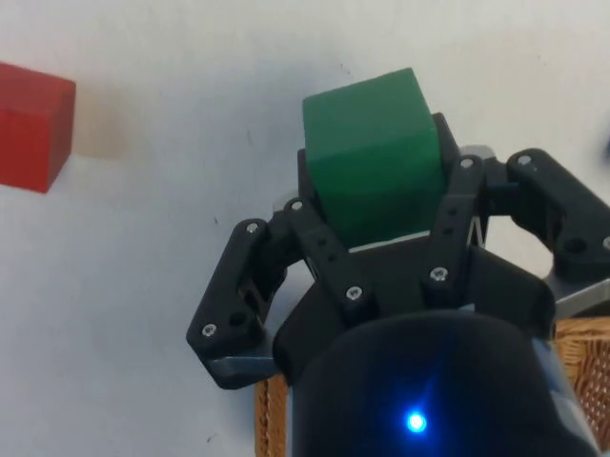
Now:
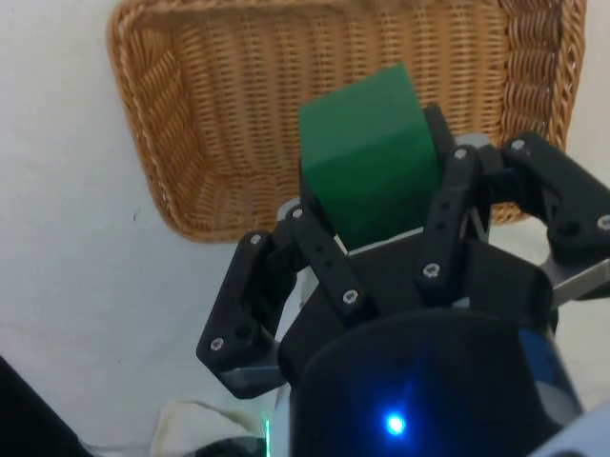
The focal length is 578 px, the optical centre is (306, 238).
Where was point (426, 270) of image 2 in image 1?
moved
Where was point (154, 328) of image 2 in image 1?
out of view
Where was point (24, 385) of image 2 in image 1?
out of view
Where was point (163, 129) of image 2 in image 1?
[277, 406]
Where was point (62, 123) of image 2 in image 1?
[165, 371]
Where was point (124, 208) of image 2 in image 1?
[201, 435]
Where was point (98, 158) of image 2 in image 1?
[190, 397]
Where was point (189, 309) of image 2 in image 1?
out of view
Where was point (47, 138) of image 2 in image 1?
[146, 381]
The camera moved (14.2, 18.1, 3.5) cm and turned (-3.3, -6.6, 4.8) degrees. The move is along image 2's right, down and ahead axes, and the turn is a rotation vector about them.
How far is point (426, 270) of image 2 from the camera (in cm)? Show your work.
Same point in image 1: it moved, so can't triangulate
Depth ≈ 13.6 cm
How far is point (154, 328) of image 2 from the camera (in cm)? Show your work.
Same point in image 1: out of view, so can't triangulate
Depth ≈ 61.5 cm
